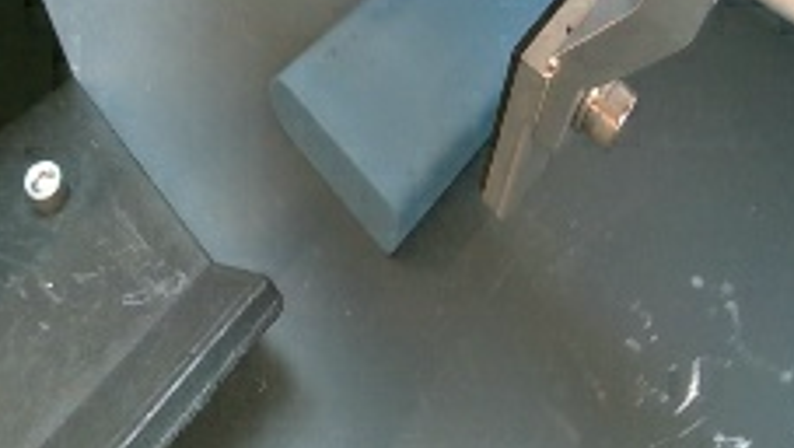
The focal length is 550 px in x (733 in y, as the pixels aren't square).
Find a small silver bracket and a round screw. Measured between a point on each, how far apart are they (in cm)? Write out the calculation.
Small silver bracket: pixel (568, 78), depth ≈ 9.6 cm
Round screw: pixel (43, 183), depth ≈ 14.9 cm
Gap in the image plane ≈ 12.4 cm
Depth gap = 14.9 - 9.6 = 5.3 cm
Distance = √(gap in the image plane² + depth gap²) = √(12.4² + 5.3²) = 13.5 cm
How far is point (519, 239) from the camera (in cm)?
16.1
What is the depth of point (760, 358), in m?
0.15
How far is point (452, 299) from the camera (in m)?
0.15
